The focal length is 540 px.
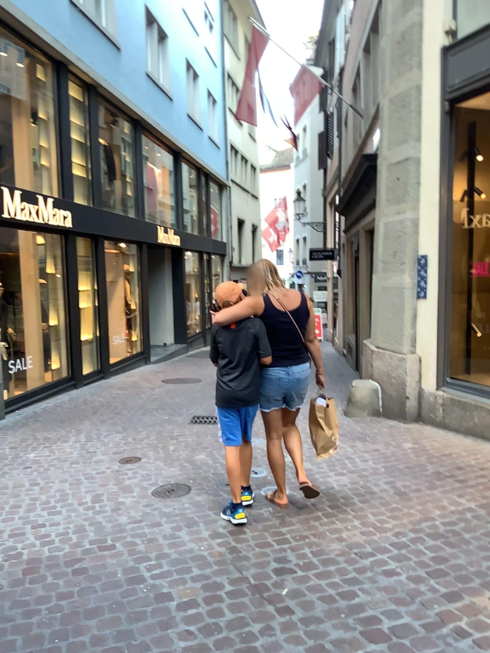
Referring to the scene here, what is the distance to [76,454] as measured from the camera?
4.78m

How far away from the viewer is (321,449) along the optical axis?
145 inches

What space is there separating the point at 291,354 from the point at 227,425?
595mm

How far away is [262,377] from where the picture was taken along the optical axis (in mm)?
3396

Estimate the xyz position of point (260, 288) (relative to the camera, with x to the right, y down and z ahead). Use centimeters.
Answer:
(10, -19, 337)

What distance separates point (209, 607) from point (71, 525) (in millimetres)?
1279

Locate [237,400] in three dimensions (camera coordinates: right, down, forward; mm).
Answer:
(-41, 501, 3338)

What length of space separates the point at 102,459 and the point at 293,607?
8.76 feet

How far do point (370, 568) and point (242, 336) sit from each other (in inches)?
56.5

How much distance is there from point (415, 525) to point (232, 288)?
1785 mm

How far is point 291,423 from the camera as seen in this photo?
3.59 m

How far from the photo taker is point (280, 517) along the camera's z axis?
11.1 feet

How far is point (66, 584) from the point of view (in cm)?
262

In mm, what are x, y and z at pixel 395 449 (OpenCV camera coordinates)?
(1327, 1135, 4734)

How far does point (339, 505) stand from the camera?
11.6ft

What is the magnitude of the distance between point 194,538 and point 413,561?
1203 millimetres

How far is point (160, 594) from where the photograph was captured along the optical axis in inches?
99.1

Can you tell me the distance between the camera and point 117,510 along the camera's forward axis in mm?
3541
